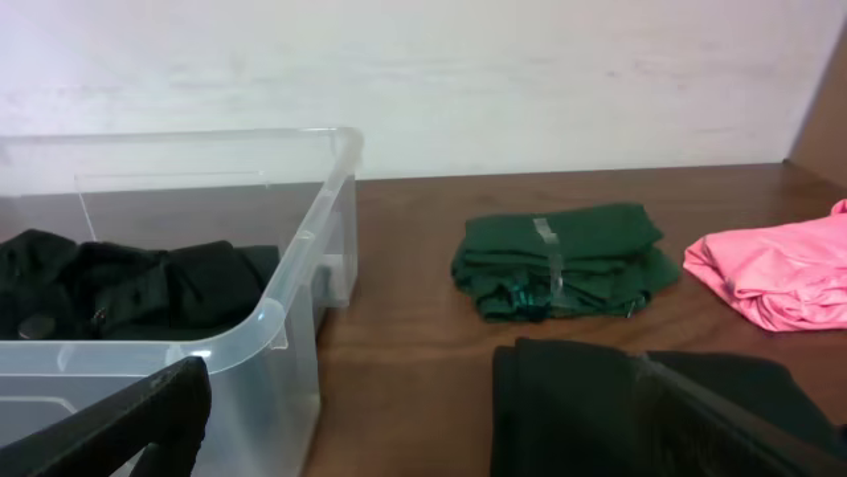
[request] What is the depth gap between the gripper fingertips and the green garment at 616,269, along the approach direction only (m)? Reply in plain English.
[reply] 0.236 metres or so.
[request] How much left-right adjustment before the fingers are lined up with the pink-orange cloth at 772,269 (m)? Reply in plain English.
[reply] For the pink-orange cloth at 772,269: 0.279 metres to the right.
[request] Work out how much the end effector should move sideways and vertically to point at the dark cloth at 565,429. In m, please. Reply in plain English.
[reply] Move 0.083 metres to the right and 0.130 metres down to align with the dark cloth at 565,429.
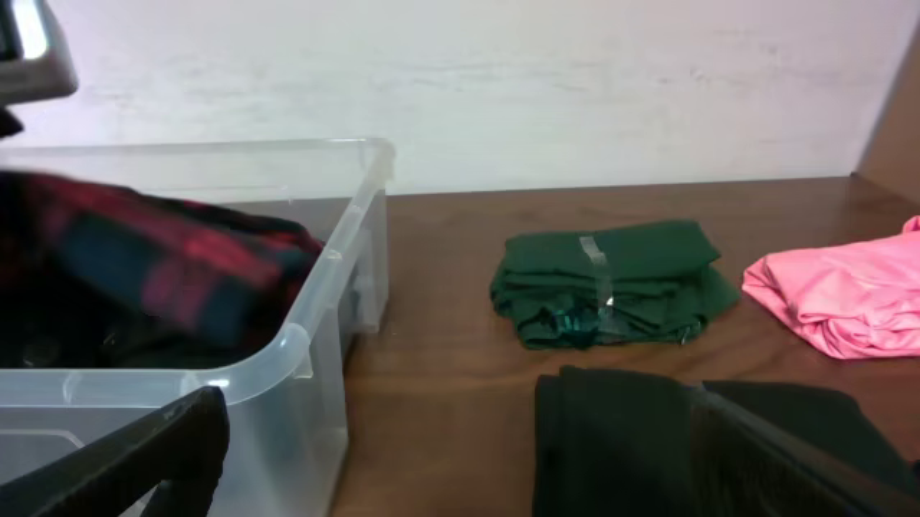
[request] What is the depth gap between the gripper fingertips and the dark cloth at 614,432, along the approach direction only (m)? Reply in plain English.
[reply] 0.124 metres or so.
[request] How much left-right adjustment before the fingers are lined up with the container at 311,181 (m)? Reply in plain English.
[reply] For the container at 311,181: 0.124 metres to the left.
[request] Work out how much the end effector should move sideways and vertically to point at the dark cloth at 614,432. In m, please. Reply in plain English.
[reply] Move 0.088 metres to the right and 0.126 metres down to align with the dark cloth at 614,432.
